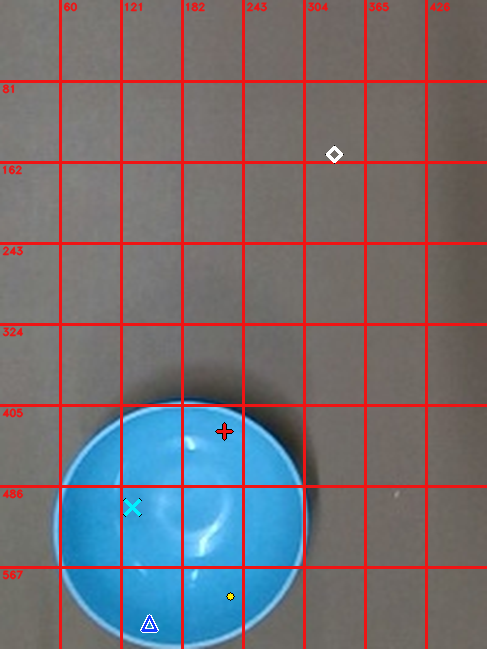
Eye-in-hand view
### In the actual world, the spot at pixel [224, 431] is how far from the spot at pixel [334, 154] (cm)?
I get 17.3cm.

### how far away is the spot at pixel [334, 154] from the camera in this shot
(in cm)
Somewhere near 55.1cm.

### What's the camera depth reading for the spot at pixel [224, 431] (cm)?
About 55.5cm from the camera.

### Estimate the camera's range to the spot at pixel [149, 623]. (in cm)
It's roughly 54.1cm from the lens.

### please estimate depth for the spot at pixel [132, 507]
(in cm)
The spot at pixel [132, 507] sits about 56.2cm away.

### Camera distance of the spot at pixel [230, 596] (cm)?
Maybe 55.0cm.

